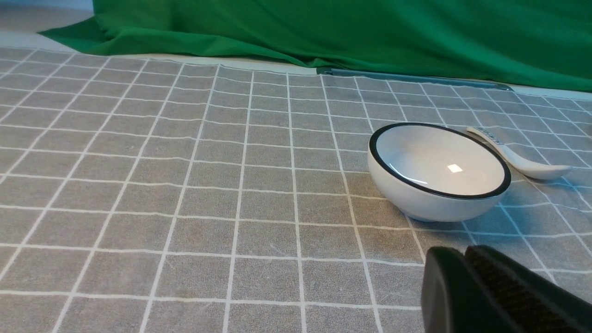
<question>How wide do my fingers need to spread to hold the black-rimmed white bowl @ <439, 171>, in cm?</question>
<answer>about 11.0 centimetres</answer>
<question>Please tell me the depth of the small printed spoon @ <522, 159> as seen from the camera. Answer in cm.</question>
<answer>about 44.9 centimetres</answer>
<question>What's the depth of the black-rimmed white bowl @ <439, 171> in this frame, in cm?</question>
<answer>about 37.5 centimetres</answer>
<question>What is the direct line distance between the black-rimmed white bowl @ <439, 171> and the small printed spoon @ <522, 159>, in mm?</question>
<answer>about 137 millimetres</answer>
